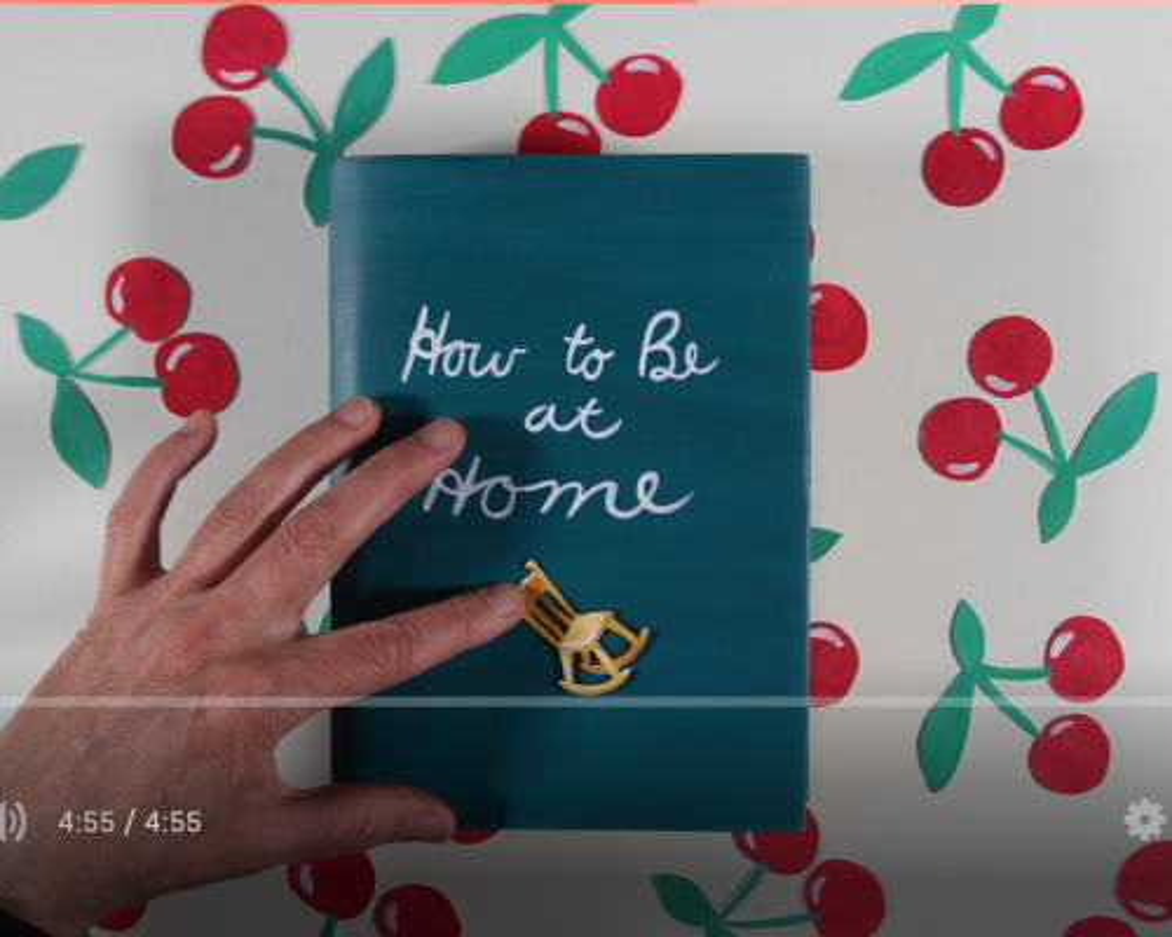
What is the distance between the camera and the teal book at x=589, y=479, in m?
Approximately 0.344 m

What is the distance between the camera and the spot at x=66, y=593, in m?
Approximately 0.373 m

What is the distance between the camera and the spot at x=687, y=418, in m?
Approximately 0.344 m

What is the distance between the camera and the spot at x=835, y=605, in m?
Approximately 0.368 m

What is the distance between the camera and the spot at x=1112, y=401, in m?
Approximately 0.367 m

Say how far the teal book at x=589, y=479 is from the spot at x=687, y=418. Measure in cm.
Approximately 3.6 cm

